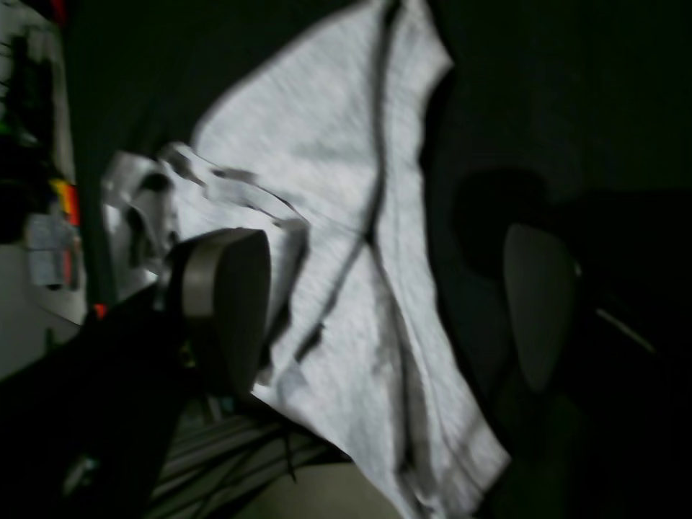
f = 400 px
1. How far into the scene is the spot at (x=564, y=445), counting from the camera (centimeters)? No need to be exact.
15cm
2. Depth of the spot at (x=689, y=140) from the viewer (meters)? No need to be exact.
0.12m
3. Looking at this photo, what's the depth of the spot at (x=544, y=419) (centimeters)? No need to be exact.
16cm
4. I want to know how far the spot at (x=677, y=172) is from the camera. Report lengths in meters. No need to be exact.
0.12m
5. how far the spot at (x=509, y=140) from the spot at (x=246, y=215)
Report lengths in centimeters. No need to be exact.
18cm
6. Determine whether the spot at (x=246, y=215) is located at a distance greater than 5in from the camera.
Yes
